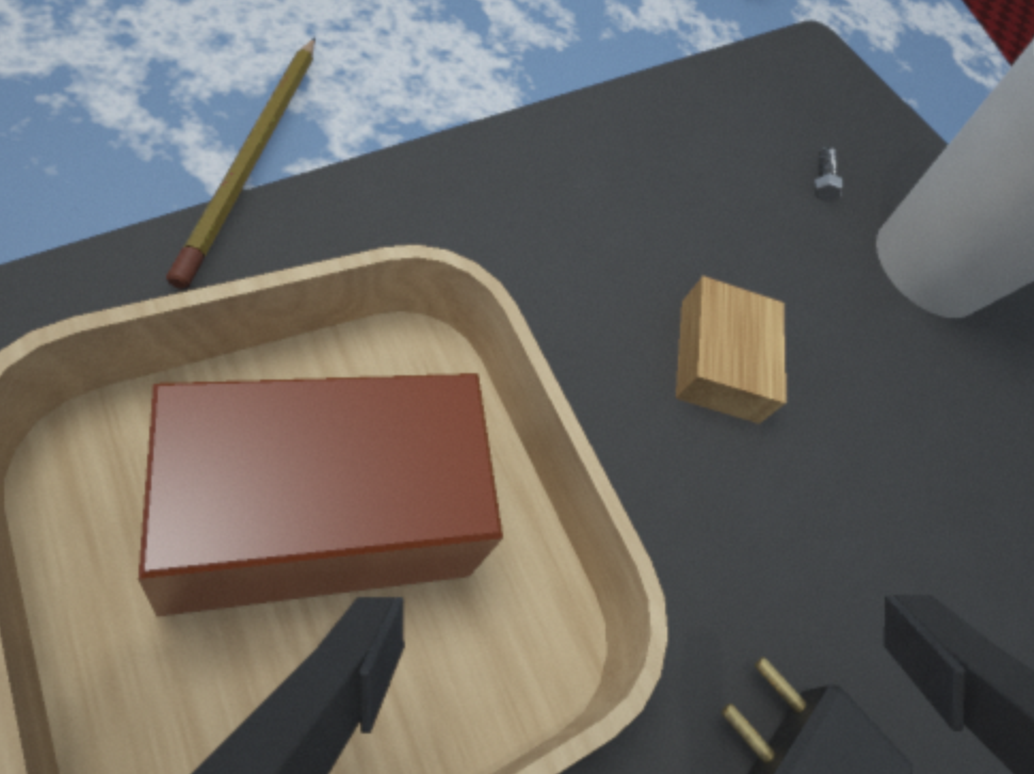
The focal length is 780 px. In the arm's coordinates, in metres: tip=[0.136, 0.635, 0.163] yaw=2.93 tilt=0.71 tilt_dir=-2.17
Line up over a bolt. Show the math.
Bolt: at (826, 180)
Going straight down, the gripper lands at: (520, 683)
Offset right in the image ≈ 0.148 m
Offset up in the image ≈ 0.230 m
Image right, in the arm's axes = (cos(yaw), sin(yaw)) = (cos(2.93), sin(2.93)) = (-0.978, 0.210)
Image up, in the arm's axes = (-sin(yaw), cos(yaw)) = (-0.210, -0.978)
Move = offset right · image right + offset up · image up = 0.148 · (-0.978, 0.210) + 0.230 · (-0.210, -0.978) = (-0.193, -0.194) m
Target = tip + move = (0.136, 0.635) + (-0.193, -0.194) = (-0.057, 0.441) m
Distance to move = √((-0.193)² + (-0.194)²) = 0.274 m
Lined up to begin with (within 0.02 m)? 0.274 ≥ 0.02, so no
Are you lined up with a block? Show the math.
Block: at (314, 489)
Going straight down, the gripper lands at: (520, 683)
Offset right in the image ≈ -0.066 m
Offset up in the image ≈ 0.036 m
Image right, in the arm's axes = (cos(yaw), sin(yaw)) = (cos(2.93), sin(2.93)) = (-0.978, 0.210)
Image up, in the arm's axes = (-sin(yaw), cos(yaw)) = (-0.210, -0.978)
Move = offset right · image right + offset up · image up = -0.066 · (-0.978, 0.210) + 0.036 · (-0.210, -0.978) = (0.057, -0.049) m
Target = tip + move = (0.136, 0.635) + (0.057, -0.049) = (0.193, 0.586) m
Distance to move = √(0.057² + (-0.049)²) = 0.075 m
Lined up (within 0.02 m)? 0.075 ≥ 0.02, so no
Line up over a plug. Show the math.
Plug: at (821, 753)
Going straight down, the gripper lands at: (520, 683)
Offset right in the image ≈ 0.086 m
Offset up in the image ≈ -0.017 m
Image right, in the arm's axes = (cos(yaw), sin(yaw)) = (cos(2.93), sin(2.93)) = (-0.978, 0.210)
Image up, in the arm's axes = (-sin(yaw), cos(yaw)) = (-0.210, -0.978)
Move = offset right · image right + offset up · image up = 0.086 · (-0.978, 0.210) + (-0.017) · (-0.210, -0.978) = (-0.081, 0.035) m
Target = tip + move = (0.136, 0.635) + (-0.081, 0.035) = (0.055, 0.670) m
Distance to move = √((-0.081)² + 0.035²) = 0.088 m
Lined up to begin with (within 0.02 m)? 0.088 ≥ 0.02, so no
